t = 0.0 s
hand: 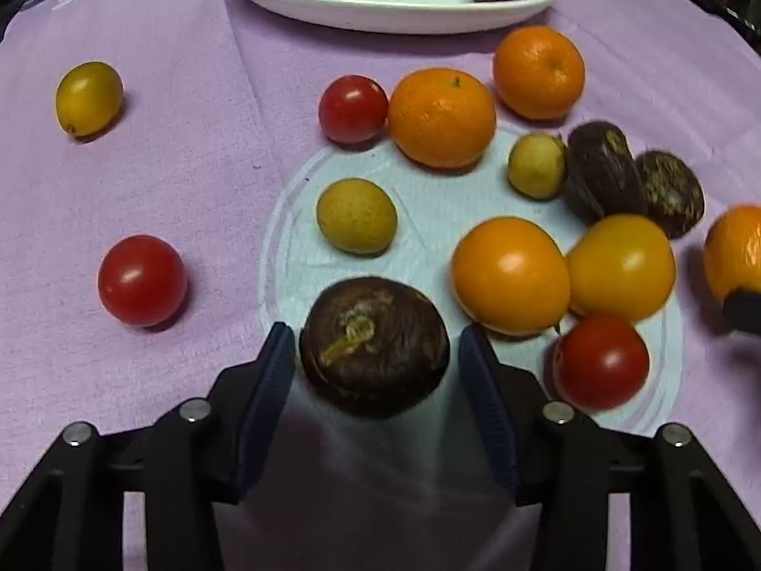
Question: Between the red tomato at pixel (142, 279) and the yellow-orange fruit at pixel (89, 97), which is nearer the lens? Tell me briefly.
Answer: The red tomato is in front.

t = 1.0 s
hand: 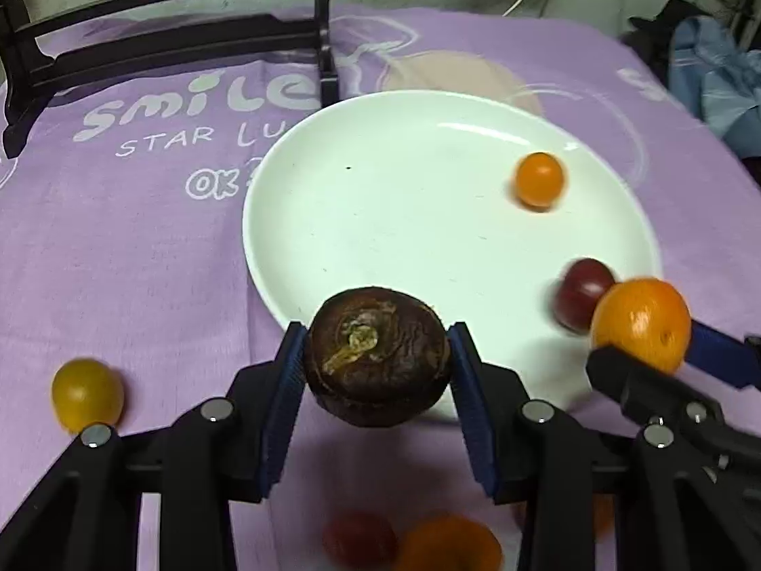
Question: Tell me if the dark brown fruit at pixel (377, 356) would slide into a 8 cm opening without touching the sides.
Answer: yes

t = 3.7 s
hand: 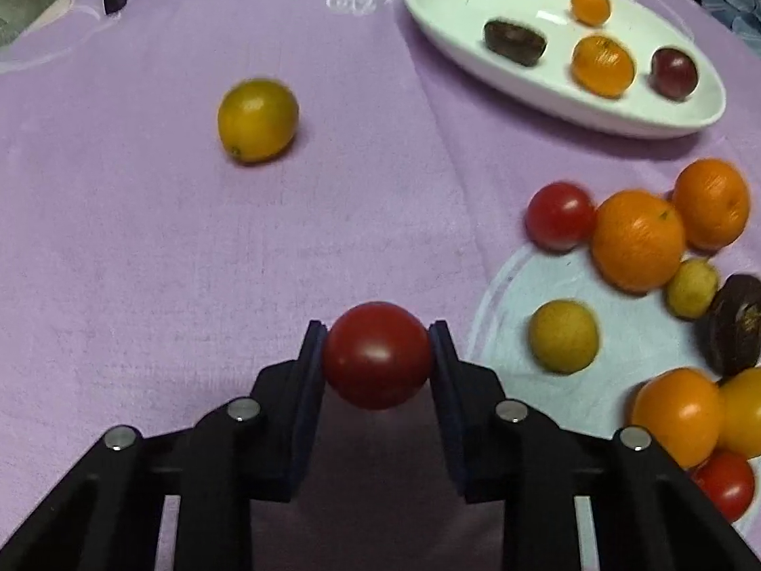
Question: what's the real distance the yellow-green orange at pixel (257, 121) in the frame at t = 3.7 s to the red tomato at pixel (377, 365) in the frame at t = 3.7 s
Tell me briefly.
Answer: They're about 12.2 cm apart.

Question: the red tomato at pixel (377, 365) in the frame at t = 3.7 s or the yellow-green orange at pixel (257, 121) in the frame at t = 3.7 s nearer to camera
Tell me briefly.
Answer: Going with the red tomato.

